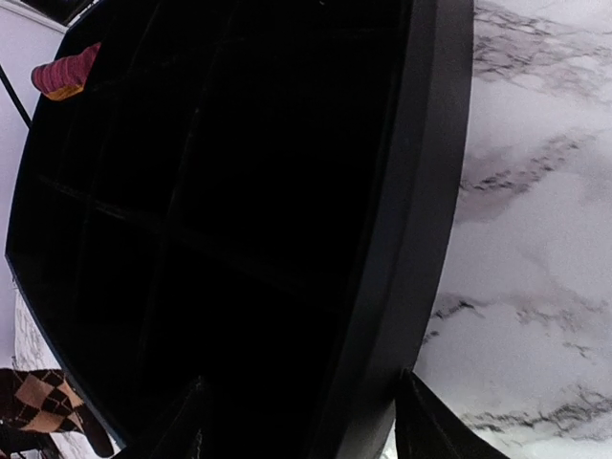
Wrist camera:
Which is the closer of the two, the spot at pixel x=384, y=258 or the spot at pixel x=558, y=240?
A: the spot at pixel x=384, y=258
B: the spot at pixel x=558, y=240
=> A
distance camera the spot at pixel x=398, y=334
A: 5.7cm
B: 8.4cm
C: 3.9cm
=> B
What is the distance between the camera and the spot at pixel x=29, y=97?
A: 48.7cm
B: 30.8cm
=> A
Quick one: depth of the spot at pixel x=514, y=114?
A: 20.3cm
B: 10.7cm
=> B
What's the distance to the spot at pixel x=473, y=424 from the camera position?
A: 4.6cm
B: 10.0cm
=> B
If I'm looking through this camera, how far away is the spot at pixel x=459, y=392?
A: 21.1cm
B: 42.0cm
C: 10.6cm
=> C
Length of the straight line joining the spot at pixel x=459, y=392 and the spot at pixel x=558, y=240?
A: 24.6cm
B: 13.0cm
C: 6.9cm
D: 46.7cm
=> C
